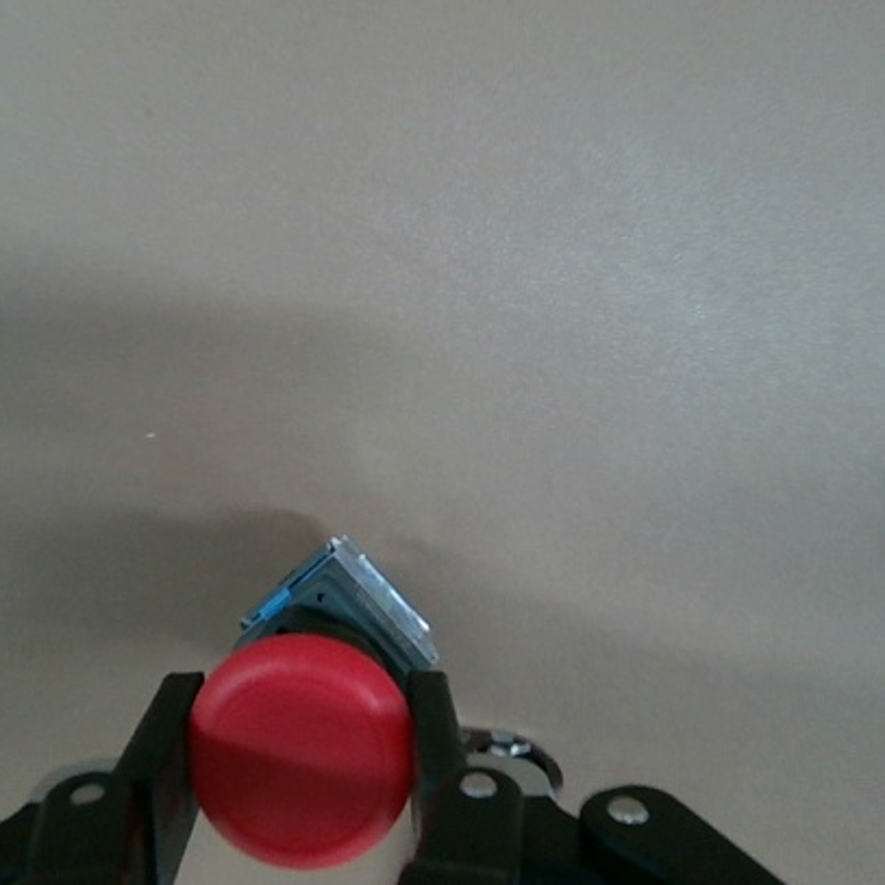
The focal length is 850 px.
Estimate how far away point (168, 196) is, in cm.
22.1
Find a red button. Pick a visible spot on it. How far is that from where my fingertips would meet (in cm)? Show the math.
Where the fingertips would meet: pixel (306, 721), depth ≈ 16.4 cm
Red button: pixel (296, 725), depth ≈ 13.5 cm
Ahead = object depth - fingertip depth = 13.5 - 16.4 = -2.9 cm
Right of the fingertips ≈ 0.0 cm
Down from the fingertips ≈ -1.1 cm
Distance = √(ahead² + right² + down²) = √((-2.9)² + 0.0² + (-1.1)²) = 3.1 cm
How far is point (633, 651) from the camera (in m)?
0.241
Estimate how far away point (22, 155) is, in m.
0.218
